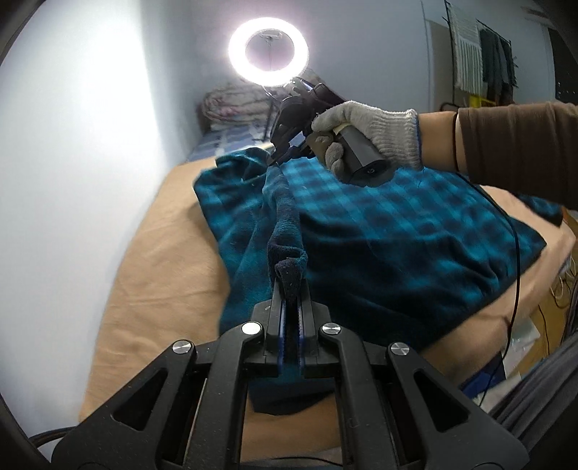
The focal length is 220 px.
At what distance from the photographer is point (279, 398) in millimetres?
148

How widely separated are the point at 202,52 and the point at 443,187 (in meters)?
1.629

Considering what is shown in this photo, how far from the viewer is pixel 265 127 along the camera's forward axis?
103.3 cm

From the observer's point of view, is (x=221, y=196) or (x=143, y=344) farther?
(x=221, y=196)

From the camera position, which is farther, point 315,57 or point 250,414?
point 315,57

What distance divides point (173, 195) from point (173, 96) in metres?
0.547

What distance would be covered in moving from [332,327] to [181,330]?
210 millimetres

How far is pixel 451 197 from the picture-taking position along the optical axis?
12.89 inches

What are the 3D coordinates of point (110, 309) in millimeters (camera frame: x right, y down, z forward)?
(-272, 122, 241)

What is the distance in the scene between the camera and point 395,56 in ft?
4.963

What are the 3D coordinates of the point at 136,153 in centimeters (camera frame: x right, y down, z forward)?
(-37.3, -18.6, 42.4)

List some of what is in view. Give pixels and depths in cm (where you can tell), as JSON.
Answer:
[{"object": "pale wall", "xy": [72, 144]}, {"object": "black cable", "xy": [518, 261]}, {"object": "tan sheet", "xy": [159, 260], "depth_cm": 31.5}, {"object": "ring light", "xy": [269, 50]}]

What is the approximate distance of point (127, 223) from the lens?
0.363 meters

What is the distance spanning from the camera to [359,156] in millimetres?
199

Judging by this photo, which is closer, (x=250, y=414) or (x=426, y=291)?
(x=250, y=414)

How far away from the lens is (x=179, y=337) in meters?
0.208

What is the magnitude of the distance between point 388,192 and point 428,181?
0.346 ft

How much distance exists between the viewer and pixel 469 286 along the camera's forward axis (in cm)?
19.2
